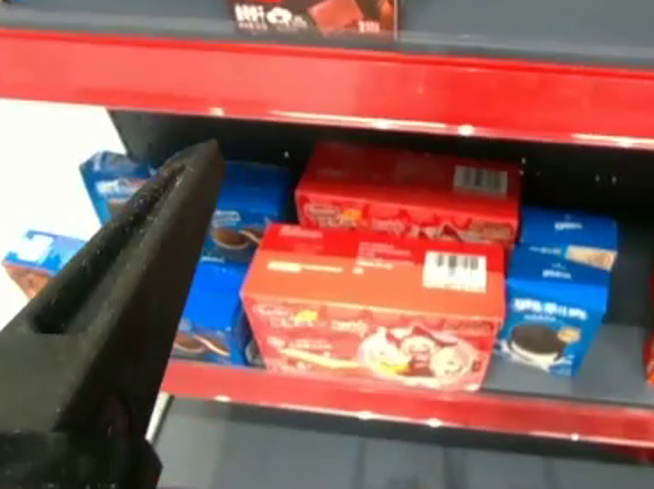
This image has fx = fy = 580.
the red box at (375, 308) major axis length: 229 millimetres
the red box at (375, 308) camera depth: 503 millimetres
